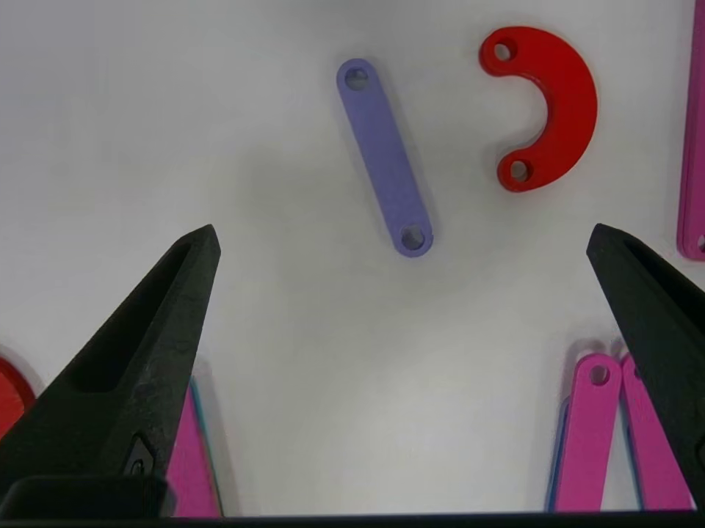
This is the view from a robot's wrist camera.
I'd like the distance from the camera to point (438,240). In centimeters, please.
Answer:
21.0 centimeters
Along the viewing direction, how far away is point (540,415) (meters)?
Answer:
0.216 meters
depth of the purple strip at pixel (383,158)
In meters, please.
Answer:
0.201 meters
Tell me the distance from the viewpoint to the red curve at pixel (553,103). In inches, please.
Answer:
7.7 inches
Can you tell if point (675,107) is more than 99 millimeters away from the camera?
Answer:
yep
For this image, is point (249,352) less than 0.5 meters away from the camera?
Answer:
yep
